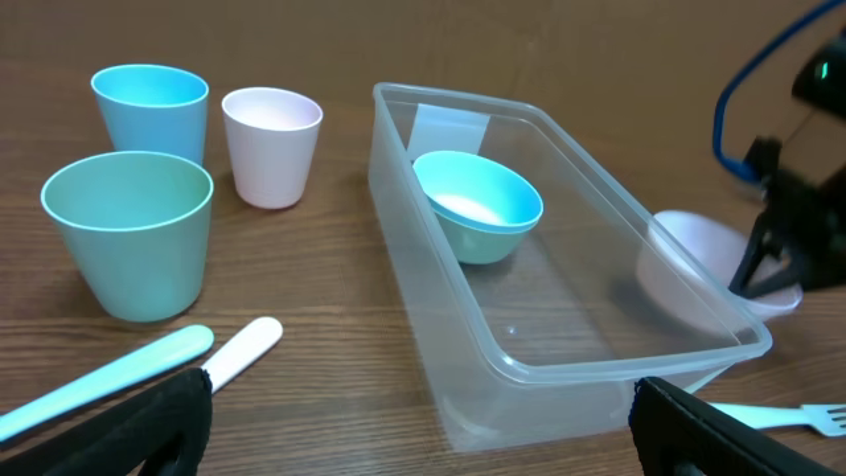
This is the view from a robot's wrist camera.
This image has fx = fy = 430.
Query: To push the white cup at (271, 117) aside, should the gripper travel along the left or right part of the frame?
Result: left
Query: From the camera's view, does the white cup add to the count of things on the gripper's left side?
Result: yes
